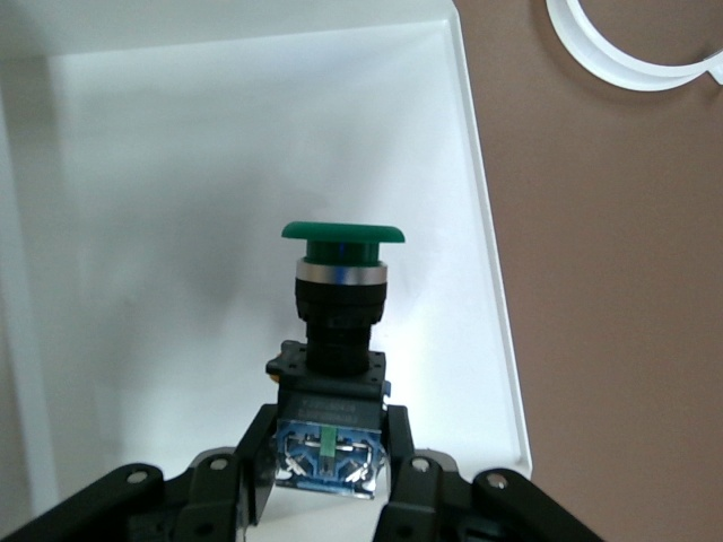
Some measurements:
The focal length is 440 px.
* **the button at (343, 251) depth estimate:** 13.1 centimetres
* **pixel (516, 104) depth from viewpoint:** 31.1 centimetres
* **camera range to pixel (645, 27):** 31.7 centimetres
* **nearest to cam (pixel (337, 367)|pixel (700, 175)):** pixel (337, 367)
* **pixel (503, 110) depth from viewpoint:** 31.1 centimetres
* **pixel (409, 370) camera distance:** 25.1 centimetres
* **lens-to-pixel (327, 66) distance:** 25.2 centimetres
